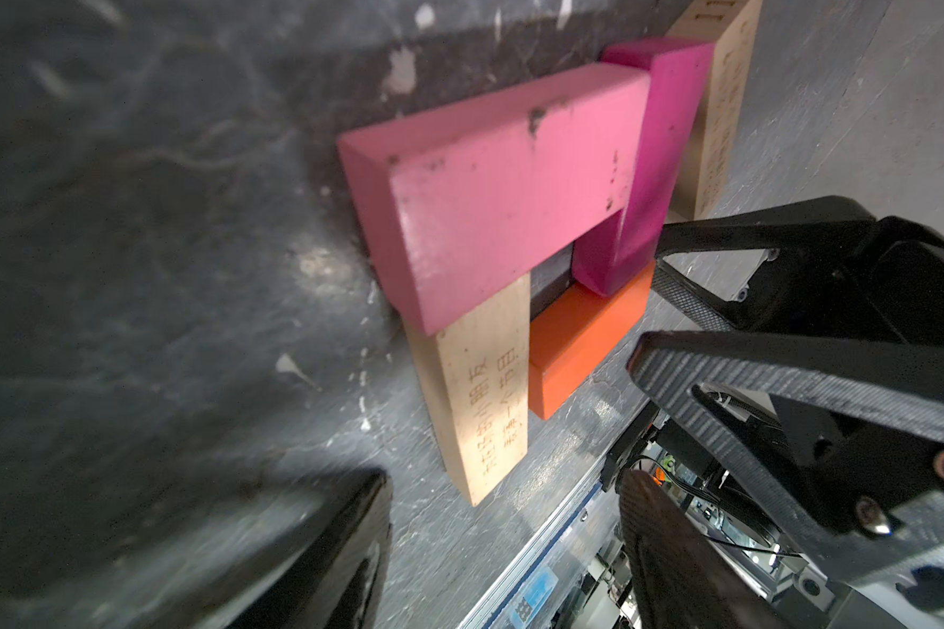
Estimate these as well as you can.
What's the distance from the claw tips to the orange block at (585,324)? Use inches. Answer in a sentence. I estimate 2.0 in.
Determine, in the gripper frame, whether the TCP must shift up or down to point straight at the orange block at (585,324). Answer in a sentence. Move up.
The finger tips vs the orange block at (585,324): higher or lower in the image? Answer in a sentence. In the image, the finger tips appear lower than the orange block at (585,324).
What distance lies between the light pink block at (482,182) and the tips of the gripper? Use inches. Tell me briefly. My estimate: 3.1 in.
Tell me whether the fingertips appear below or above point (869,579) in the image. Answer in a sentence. The fingertips appear above point (869,579) in the image.
